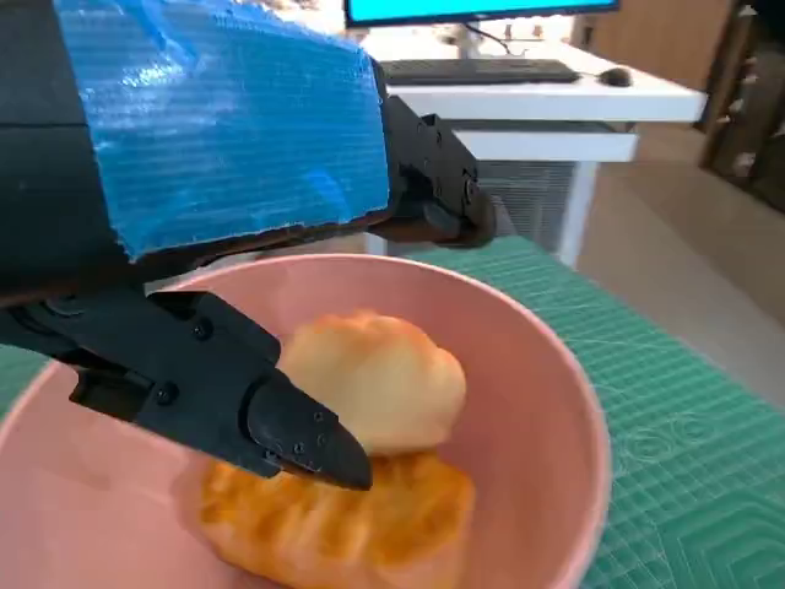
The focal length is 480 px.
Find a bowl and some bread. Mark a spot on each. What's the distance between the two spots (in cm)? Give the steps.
Bowl: at (91, 487), depth ≈ 17.1 cm
Bread: at (301, 533), depth ≈ 16.5 cm
Difference in the image plane ≈ 7.8 cm
Depth difference = 17.1 - 16.5 = 0.6 cm
Distance = √(difference in the image plane² + depth difference²) = √(7.8² + 0.6²) = 7.8 cm
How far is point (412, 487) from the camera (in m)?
0.173
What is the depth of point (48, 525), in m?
0.149
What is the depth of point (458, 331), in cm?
23.9
